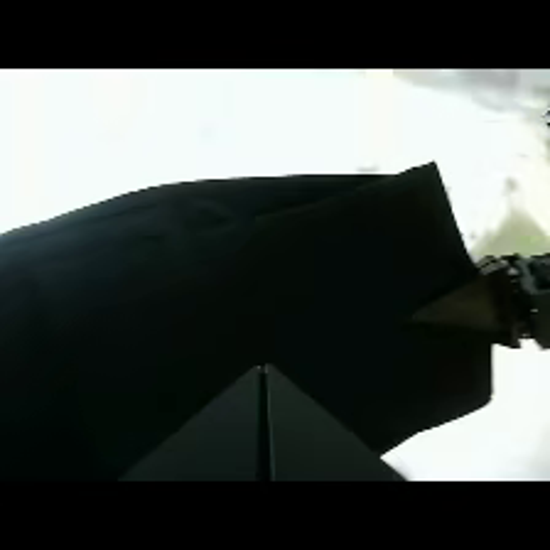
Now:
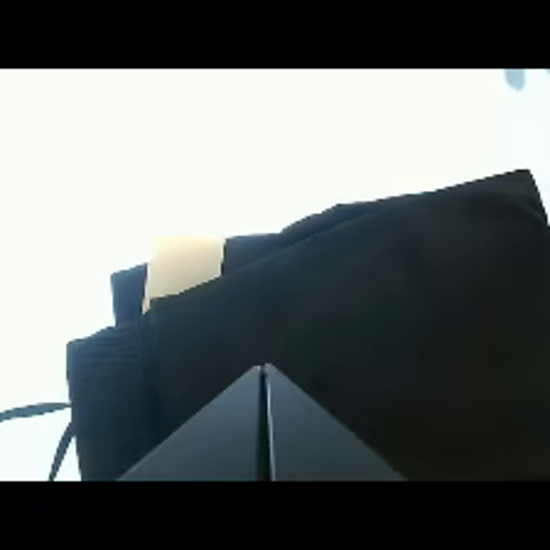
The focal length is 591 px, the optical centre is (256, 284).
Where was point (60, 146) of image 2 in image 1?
out of view
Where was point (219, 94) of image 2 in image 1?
out of view
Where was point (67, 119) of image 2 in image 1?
out of view
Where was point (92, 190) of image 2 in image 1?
out of view
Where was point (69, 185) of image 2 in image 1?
out of view
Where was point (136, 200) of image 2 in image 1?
out of view
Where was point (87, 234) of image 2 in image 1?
out of view
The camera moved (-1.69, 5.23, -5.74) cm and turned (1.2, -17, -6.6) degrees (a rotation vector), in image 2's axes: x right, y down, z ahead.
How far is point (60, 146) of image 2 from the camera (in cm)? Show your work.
Match in image 1: out of view, so can't triangulate
Depth by eye ≈ 42.3 cm
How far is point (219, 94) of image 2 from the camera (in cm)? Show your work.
Match in image 1: out of view, so can't triangulate
Depth by eye ≈ 44.3 cm
